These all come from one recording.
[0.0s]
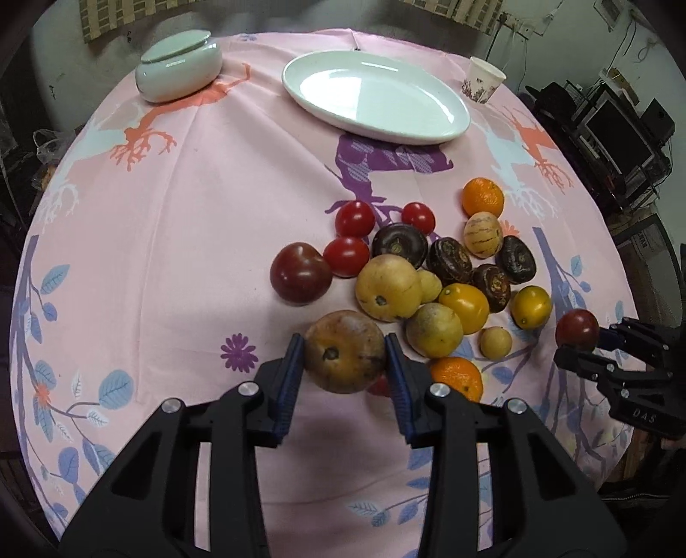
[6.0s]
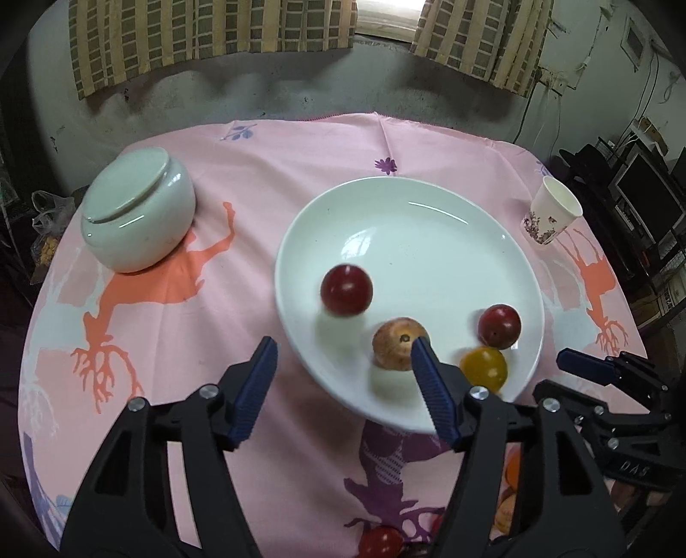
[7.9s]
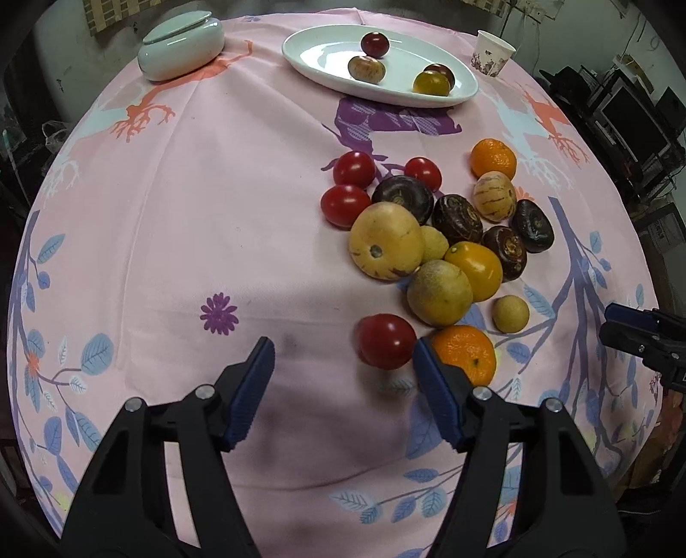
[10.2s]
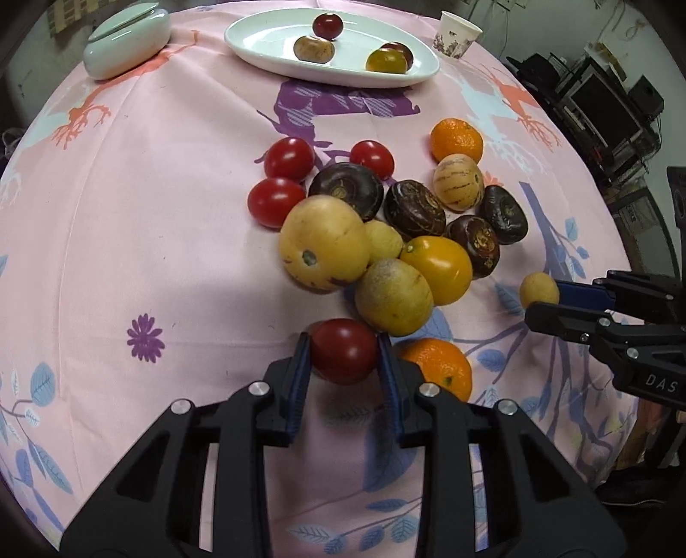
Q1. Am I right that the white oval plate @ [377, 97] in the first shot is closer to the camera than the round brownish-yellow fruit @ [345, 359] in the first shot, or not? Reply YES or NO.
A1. NO

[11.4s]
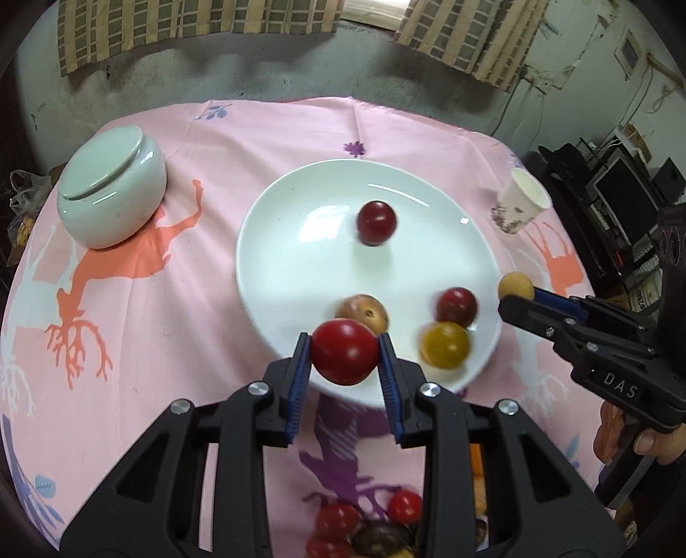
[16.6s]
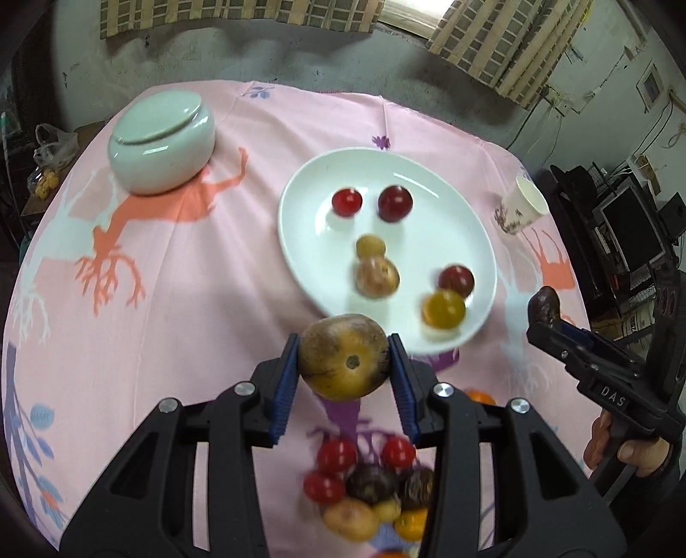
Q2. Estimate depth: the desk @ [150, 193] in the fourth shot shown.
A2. 13.6 cm

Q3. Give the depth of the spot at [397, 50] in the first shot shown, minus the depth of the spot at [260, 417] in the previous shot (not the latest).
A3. 33.7 cm

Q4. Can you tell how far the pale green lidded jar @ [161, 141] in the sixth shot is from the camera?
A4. 19.1 cm

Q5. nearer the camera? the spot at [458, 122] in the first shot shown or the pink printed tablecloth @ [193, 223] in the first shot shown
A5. The pink printed tablecloth @ [193, 223] in the first shot shown

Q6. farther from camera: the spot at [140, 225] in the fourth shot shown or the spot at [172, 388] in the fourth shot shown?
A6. The spot at [140, 225] in the fourth shot shown

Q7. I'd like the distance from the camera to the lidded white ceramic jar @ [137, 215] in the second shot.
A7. 17.4 cm

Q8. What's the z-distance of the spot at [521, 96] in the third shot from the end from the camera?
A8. 31.2 cm

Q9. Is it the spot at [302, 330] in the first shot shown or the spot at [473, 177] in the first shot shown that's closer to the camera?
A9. The spot at [302, 330] in the first shot shown

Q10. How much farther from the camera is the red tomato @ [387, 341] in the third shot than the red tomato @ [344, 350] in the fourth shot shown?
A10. 2.4 cm

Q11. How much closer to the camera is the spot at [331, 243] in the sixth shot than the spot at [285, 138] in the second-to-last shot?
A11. 4.4 cm

